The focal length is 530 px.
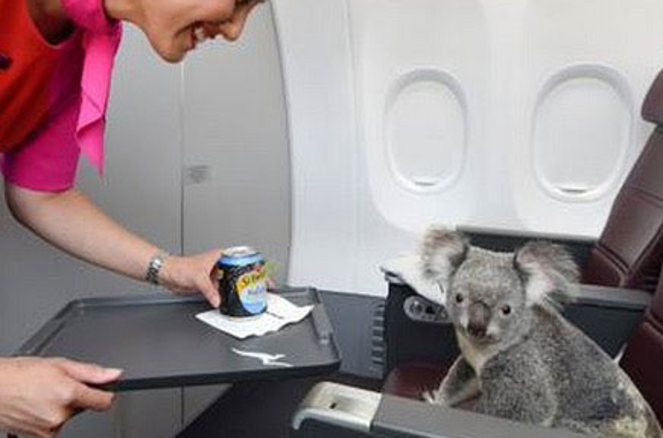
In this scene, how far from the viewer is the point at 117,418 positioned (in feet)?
5.30

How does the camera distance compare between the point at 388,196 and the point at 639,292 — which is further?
the point at 388,196

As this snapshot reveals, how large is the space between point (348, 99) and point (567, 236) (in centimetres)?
109

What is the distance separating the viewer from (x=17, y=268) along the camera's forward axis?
3.82 ft

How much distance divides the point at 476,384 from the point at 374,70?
1.60 meters

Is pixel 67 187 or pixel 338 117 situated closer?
pixel 67 187

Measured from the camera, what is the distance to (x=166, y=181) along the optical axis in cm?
168

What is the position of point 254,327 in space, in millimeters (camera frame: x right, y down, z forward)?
(-128, 175, 881)

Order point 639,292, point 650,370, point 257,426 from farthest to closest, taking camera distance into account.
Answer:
point 257,426 → point 639,292 → point 650,370

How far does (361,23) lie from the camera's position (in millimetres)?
2388

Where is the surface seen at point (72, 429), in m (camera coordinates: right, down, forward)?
(-0.70, 0.56, 1.43)

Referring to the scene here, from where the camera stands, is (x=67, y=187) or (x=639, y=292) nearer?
(x=67, y=187)

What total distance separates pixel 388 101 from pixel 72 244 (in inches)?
69.6

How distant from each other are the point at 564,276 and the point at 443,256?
0.80ft

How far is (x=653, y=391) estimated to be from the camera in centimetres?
119

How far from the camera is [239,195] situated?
2.19 metres

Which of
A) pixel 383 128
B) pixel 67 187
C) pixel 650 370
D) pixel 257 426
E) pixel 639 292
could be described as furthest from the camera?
pixel 383 128

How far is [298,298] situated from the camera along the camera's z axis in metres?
1.03

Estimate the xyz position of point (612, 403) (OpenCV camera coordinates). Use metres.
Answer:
(0.49, 0.32, 1.04)

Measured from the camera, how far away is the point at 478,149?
2.40 metres

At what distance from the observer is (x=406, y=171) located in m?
2.55

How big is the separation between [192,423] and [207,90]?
126 cm

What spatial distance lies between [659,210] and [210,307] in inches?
53.3
